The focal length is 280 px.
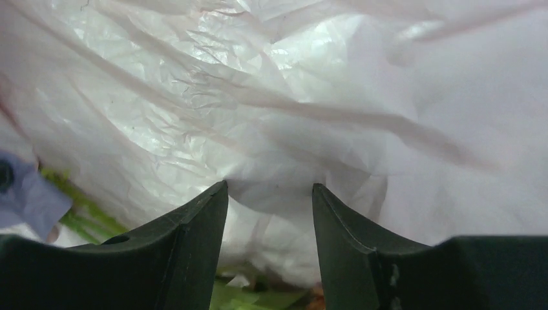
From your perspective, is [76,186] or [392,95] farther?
[76,186]

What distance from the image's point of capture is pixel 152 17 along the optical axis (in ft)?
0.390

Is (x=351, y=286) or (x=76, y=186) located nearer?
(x=351, y=286)

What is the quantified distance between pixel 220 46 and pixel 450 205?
0.138 m

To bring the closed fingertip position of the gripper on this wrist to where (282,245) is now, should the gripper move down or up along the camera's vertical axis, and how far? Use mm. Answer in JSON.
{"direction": "down", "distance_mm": 37}

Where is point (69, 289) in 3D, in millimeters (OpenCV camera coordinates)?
(-32, 21, 43)

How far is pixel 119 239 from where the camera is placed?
2.98 inches

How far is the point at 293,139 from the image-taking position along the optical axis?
0.136 meters

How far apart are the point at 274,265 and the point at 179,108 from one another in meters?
0.111

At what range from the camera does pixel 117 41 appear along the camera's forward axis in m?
0.125

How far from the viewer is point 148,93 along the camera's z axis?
0.135m

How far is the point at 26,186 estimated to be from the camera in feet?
0.525

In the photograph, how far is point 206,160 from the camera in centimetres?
14.8

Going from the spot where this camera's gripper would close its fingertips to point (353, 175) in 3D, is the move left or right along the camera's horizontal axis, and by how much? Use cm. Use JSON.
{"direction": "right", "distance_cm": 4.3}

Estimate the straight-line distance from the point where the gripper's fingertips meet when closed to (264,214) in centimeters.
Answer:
2.1

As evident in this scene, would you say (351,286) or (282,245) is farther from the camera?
(282,245)

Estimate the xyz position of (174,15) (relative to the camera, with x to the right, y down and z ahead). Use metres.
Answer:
(-0.044, -0.058, 0.117)

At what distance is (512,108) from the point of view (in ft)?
0.390

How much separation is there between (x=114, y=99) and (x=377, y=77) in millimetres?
126

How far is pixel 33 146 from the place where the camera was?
0.156 meters

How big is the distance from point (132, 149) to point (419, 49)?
0.146 metres

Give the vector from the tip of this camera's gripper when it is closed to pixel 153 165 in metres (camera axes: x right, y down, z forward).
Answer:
(-0.063, -0.012, 0.004)

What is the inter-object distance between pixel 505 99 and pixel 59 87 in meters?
0.207

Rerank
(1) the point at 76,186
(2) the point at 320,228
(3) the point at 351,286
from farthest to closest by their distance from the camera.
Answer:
(1) the point at 76,186 → (2) the point at 320,228 → (3) the point at 351,286

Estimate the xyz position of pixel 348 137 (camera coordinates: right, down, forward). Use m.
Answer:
(0.033, -0.007, 0.133)

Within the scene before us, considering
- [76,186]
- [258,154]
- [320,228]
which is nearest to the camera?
[320,228]

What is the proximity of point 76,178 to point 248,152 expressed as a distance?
0.349 feet
